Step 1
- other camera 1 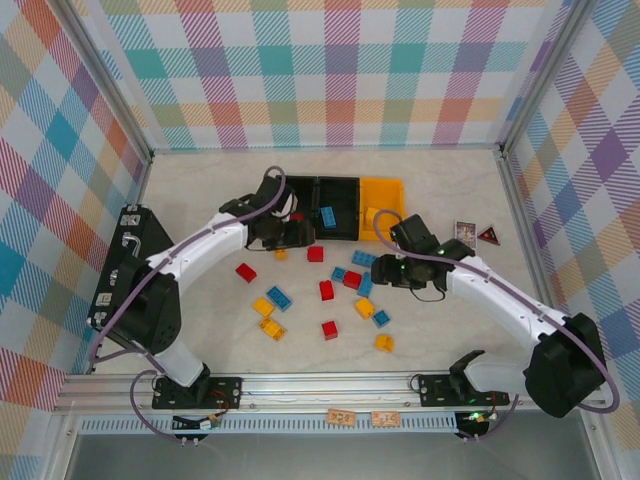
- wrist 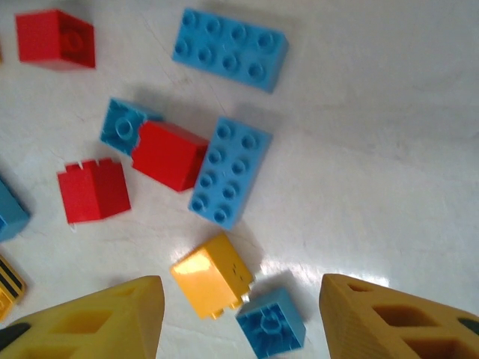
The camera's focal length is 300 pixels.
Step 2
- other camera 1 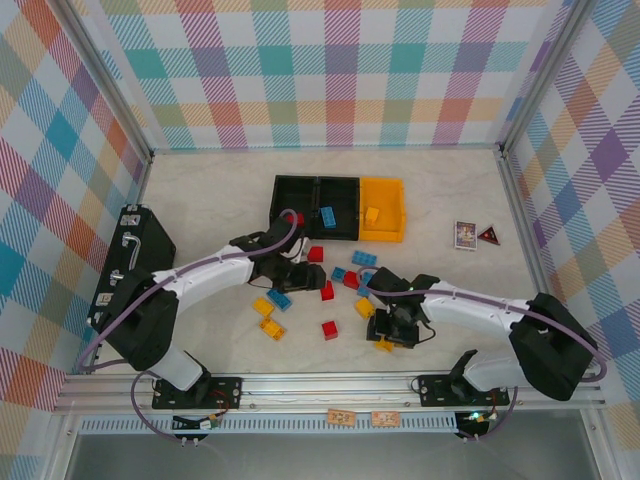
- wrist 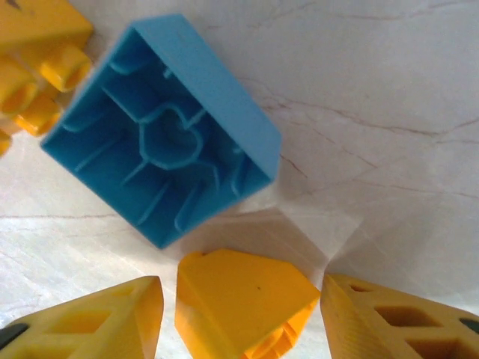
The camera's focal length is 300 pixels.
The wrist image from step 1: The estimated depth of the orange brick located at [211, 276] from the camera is 7.0 in.
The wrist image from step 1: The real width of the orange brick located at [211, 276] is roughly 1.7 in.
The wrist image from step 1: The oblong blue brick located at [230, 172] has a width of 1.3 in.
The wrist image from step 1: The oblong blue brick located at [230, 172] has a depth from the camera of 7.0 in.
